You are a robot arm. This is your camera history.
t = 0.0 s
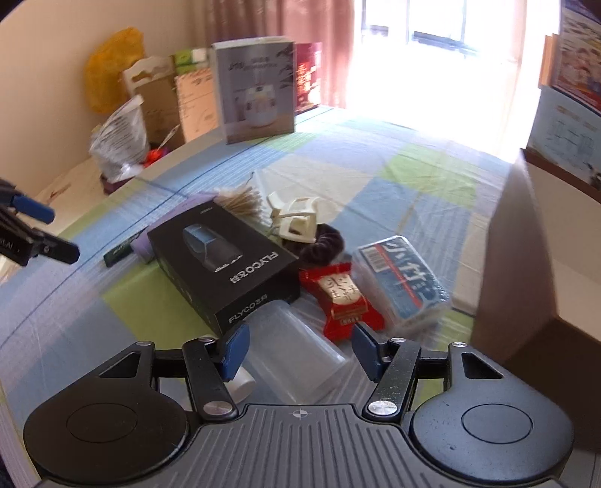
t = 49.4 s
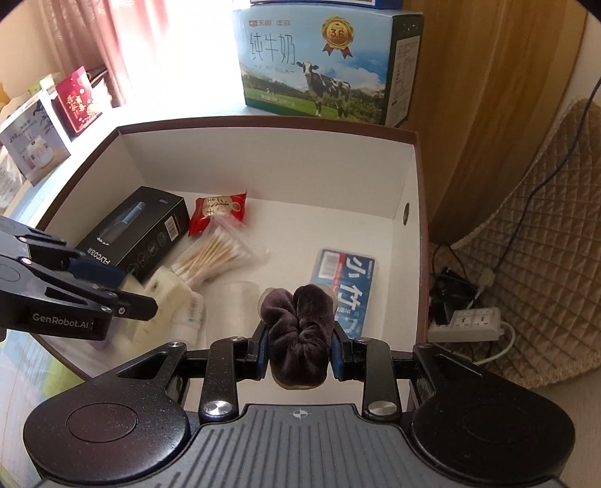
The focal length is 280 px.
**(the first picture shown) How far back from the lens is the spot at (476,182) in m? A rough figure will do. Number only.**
0.38

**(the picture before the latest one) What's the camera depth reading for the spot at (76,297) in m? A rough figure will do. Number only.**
0.23

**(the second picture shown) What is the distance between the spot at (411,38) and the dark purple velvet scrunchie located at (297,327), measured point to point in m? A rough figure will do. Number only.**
0.39

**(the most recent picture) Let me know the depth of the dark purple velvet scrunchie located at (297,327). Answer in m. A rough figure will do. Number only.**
0.13

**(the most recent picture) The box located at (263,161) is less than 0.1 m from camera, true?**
No.

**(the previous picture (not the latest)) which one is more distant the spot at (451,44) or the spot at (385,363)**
spot at (451,44)

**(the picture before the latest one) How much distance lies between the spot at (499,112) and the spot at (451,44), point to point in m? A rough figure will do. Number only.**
0.45

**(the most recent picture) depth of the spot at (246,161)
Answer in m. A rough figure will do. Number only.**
0.28

